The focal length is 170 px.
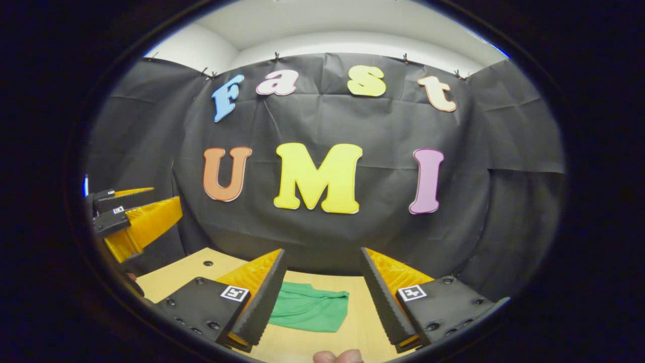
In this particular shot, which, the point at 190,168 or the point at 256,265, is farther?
the point at 190,168

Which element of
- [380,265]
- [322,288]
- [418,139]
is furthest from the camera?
[418,139]

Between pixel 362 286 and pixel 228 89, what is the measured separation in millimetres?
1373

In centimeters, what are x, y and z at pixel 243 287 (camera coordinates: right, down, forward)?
(-4.9, 7.0, 7.1)

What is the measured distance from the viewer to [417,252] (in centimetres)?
61.1

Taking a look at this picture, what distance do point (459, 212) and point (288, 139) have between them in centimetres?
91.2

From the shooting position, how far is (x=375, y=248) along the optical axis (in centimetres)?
62.5

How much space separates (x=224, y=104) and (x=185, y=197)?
0.635 meters

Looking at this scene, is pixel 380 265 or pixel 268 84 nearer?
pixel 380 265

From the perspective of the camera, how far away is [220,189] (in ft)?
2.174

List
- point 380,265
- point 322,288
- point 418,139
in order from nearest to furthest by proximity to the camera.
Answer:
point 380,265
point 322,288
point 418,139

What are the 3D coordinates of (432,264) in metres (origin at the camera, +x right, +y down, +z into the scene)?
(0.562, 0.460, 0.592)

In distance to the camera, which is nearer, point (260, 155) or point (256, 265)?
point (256, 265)

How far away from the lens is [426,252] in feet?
1.981

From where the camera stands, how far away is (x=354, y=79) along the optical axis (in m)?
0.685

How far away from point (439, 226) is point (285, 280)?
75.4 cm

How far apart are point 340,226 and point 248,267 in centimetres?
55.6

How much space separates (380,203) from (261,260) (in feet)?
1.896

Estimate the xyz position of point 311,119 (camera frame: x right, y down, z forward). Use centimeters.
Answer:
(-5.2, -33.8, 66.9)

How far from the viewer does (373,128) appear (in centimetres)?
65.2

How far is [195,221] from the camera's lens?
0.663 meters

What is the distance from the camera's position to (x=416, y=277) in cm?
7.7

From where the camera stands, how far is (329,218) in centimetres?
63.4
